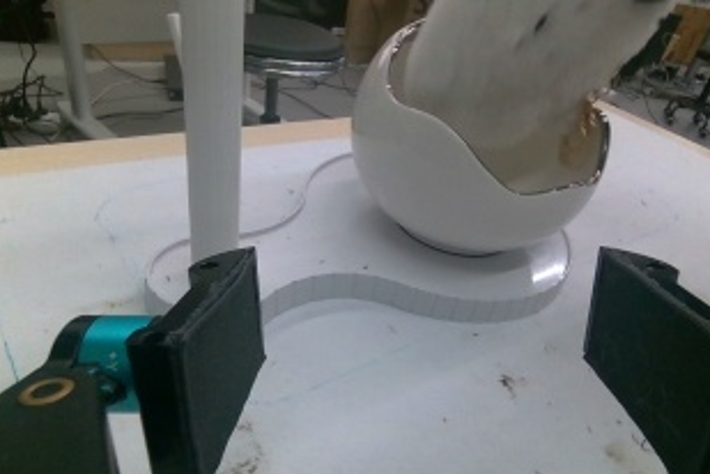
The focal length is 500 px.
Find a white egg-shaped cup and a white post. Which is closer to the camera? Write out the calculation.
White egg-shaped cup: at (433, 187), depth ≈ 23.1 cm
White post: at (221, 109), depth ≈ 17.7 cm
Comparison: 17.7 < 23.1
Closer to the camera: white post
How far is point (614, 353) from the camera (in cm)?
9.8
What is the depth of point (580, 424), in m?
0.22
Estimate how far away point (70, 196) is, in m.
0.27
